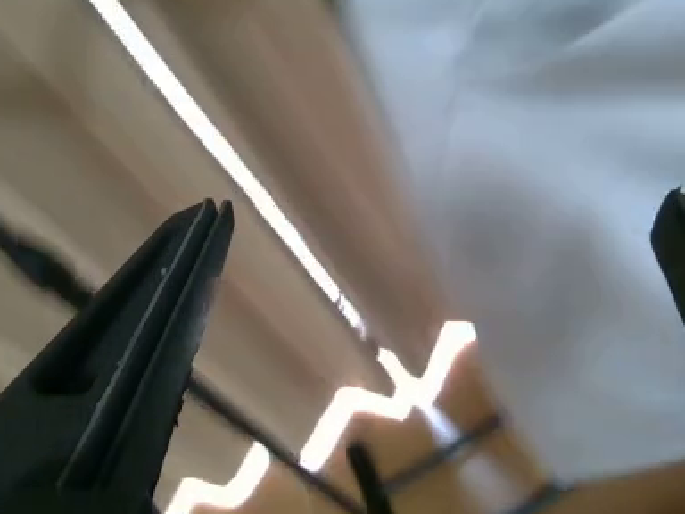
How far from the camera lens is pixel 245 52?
72.4cm

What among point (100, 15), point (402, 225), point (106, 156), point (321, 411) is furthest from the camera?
point (321, 411)

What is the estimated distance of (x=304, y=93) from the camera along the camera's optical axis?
0.787 m

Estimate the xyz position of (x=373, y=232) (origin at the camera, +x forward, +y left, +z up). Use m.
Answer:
(0.985, -0.051, 0.041)

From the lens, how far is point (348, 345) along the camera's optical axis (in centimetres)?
104.5

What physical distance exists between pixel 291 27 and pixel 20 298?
505 mm

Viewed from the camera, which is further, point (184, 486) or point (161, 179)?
point (184, 486)

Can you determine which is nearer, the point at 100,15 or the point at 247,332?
the point at 100,15

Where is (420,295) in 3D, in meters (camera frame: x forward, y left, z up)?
(1.127, -0.148, -0.073)

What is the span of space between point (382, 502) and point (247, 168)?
26.62 inches

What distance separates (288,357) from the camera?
1.114 m

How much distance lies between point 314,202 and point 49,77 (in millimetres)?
360

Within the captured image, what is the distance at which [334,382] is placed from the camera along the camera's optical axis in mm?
1202

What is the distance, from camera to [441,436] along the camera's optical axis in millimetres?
1124

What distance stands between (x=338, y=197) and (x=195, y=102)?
0.902 ft

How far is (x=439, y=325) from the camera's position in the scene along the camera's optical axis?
3.948 feet

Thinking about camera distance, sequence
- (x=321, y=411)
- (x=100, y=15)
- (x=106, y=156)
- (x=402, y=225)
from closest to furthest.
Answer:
(x=100, y=15) → (x=106, y=156) → (x=402, y=225) → (x=321, y=411)

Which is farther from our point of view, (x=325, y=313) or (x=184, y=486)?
(x=184, y=486)

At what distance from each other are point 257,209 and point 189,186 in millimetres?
93

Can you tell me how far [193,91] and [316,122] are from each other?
0.617ft

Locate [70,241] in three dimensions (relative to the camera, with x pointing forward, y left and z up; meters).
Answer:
(0.750, 0.333, 0.019)

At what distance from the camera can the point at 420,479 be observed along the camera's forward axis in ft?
3.590

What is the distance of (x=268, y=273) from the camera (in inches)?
36.49
